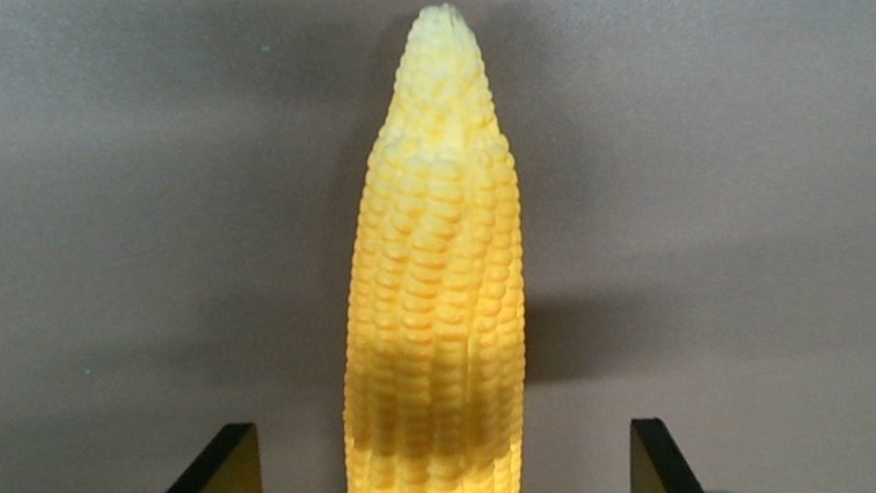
fingers to the corn @ 436,327 how far
Report lengths in centimeters. Answer: 3.4 cm
